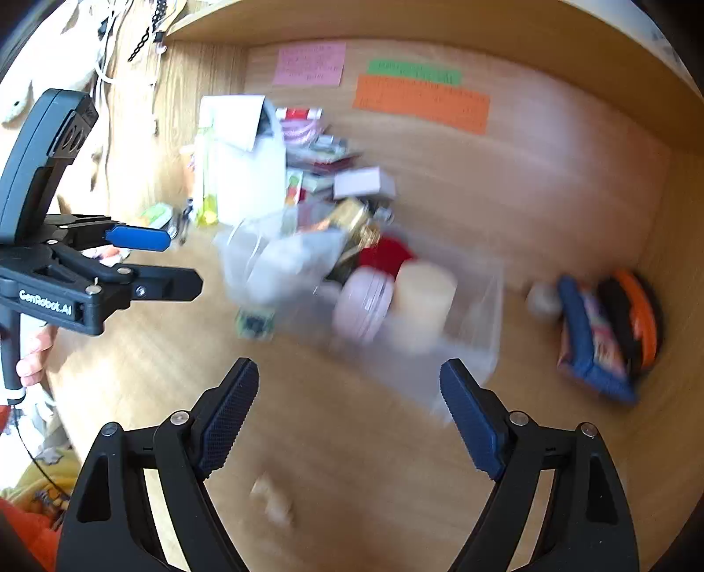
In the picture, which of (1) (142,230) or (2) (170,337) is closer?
(1) (142,230)

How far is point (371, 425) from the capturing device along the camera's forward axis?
185 mm

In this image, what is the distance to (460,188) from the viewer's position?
359mm

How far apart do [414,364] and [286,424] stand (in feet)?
0.33

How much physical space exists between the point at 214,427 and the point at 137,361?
19.6 cm

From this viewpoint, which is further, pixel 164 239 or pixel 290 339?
pixel 290 339

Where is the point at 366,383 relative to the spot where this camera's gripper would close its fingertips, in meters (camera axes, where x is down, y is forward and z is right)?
(0.038, 0.088, 0.014)

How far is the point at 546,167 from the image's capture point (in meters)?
0.28

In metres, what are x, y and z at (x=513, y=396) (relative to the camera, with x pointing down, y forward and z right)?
(0.100, 0.215, 0.161)

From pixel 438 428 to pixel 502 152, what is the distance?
1.178 ft

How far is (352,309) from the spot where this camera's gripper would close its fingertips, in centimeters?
6.3

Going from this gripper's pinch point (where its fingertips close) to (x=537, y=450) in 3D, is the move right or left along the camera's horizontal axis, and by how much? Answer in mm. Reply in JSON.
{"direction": "right", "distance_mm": 50}

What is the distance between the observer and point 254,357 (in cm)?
22.2

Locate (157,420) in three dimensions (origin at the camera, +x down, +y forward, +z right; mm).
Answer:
(96, 152, -143)

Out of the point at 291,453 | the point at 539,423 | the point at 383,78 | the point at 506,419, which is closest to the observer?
the point at 506,419

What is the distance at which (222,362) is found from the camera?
0.694 ft

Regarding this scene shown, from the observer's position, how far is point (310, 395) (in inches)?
7.93

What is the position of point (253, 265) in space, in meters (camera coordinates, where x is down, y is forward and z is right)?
(-0.024, 0.221, -0.080)

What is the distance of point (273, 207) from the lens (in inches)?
14.78

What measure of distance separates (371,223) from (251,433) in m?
0.24

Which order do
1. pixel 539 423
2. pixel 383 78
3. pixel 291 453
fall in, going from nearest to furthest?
1. pixel 291 453
2. pixel 539 423
3. pixel 383 78

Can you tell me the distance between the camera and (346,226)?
293mm

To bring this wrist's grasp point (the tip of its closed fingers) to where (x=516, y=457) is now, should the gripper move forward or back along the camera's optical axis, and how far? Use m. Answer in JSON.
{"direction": "back", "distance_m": 0.079}

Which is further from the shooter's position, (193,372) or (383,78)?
(383,78)

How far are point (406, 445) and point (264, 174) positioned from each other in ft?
1.22

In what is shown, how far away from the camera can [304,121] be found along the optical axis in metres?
0.35

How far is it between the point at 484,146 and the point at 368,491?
0.42 meters
